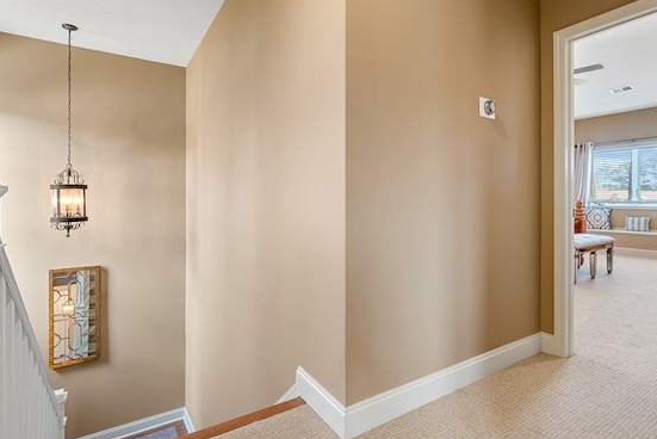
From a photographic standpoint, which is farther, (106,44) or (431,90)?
(106,44)

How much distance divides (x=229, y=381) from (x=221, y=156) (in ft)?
6.13

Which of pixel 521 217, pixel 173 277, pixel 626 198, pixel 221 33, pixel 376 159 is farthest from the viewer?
pixel 626 198

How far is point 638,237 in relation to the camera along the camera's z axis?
685cm

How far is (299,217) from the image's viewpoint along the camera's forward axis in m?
1.81

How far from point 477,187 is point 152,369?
4.26m

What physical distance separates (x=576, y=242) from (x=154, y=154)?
5.21 metres

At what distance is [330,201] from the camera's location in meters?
1.55

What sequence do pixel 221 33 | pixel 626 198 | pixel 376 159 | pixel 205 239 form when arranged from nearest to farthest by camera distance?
pixel 376 159 < pixel 221 33 < pixel 205 239 < pixel 626 198

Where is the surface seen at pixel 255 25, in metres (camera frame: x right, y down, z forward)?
(-0.48, -1.29, 2.34)

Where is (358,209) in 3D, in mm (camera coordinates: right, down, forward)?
(124, -44, 1499)

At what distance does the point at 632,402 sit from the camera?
1.78 meters

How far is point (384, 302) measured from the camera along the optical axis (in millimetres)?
1609

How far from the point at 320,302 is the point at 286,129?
930mm

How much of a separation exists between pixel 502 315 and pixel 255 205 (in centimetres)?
163

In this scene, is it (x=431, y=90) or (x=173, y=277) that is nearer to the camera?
(x=431, y=90)

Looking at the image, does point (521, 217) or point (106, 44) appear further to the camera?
point (106, 44)

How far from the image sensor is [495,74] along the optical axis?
6.66ft

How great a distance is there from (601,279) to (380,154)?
4.66 m

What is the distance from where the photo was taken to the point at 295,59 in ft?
6.05

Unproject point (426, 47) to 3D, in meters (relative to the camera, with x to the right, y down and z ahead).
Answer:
(0.47, -0.83, 1.71)

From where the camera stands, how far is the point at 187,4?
297 cm

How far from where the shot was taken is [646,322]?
2.99m
